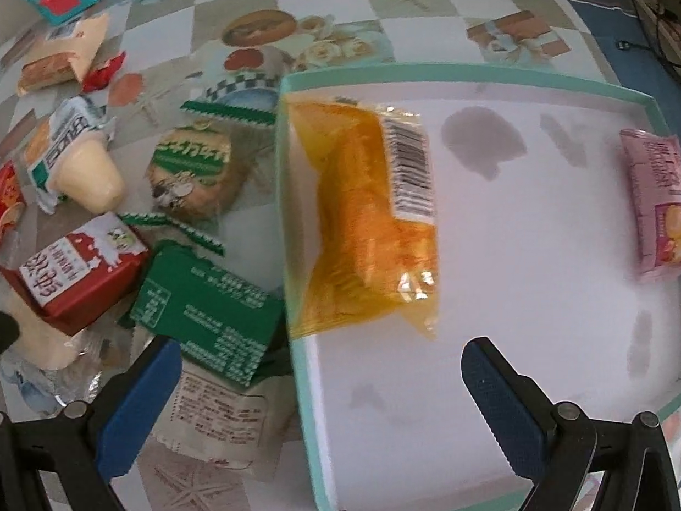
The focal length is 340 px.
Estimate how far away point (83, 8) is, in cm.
22.8
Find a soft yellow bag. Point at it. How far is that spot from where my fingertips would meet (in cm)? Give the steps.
Where the fingertips would meet: pixel (322, 331), depth ~ 12.9 cm
Soft yellow bag: pixel (375, 267), depth ~ 12.2 cm
Ahead = object depth - fingertip depth = 12.2 - 12.9 = -0.7 cm
Right of the fingertips ~ 1.9 cm
Down from the fingertips ~ -2.6 cm
Straight-line distance = sqrt(ahead**2 + right**2 + down**2) = sqrt((-0.7)**2 + 1.9**2 + (-2.6)**2) = 3.3 cm
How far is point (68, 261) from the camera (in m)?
0.126
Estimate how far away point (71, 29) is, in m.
0.173
